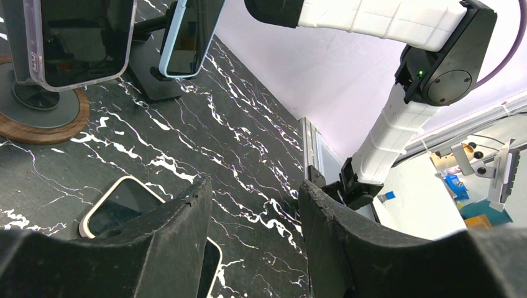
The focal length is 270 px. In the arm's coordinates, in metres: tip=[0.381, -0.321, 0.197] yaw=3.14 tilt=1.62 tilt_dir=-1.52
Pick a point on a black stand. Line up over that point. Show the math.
Black stand: at (160, 88)
Where the gripper would land: (104, 265)
Gap right in the image ≈ -0.022 m, ignoring height (the point only appears right of the landing spot because of the viewpoint)
Gap up in the image ≈ 0.241 m
Image right, in the arm's axes = (cos(yaw), sin(yaw)) = (cos(3.14), sin(3.14)) = (-1.000, 0.002)
Image up, in the arm's axes = (-sin(yaw), cos(yaw)) = (-0.002, -1.000)
Move = gap right × image right + gap up × image up = -0.022 × (-1.000, 0.002) + 0.241 × (-0.002, -1.000) = (0.022, -0.241) m
Target = tip + move = (0.381, -0.321) + (0.022, -0.241) = (0.403, -0.562) m
Length of the move = √(0.022² + (-0.241)²) = 0.242 m
Lined up before the move (within 0.02 m)? 0.242 ≥ 0.02, so no
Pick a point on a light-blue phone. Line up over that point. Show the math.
Light-blue phone: at (187, 40)
Where the gripper would land: (104, 265)
Gap right in the image ≈ -0.038 m, ignoring height (the point only appears right of the landing spot because of the viewpoint)
Gap up in the image ≈ 0.244 m
Image right, in the arm's axes = (cos(yaw), sin(yaw)) = (cos(3.14), sin(3.14)) = (-1.000, 0.002)
Image up, in the arm's axes = (-sin(yaw), cos(yaw)) = (-0.002, -1.000)
Move = gap right × image right + gap up × image up = -0.038 × (-1.000, 0.002) + 0.244 × (-0.002, -1.000) = (0.038, -0.244) m
Target = tip + move = (0.381, -0.321) + (0.038, -0.244) = (0.419, -0.565) m
Length of the move = √(0.038² + (-0.244)²) = 0.247 m
Lined up before the move (within 0.02 m)? 0.247 ≥ 0.02, so no
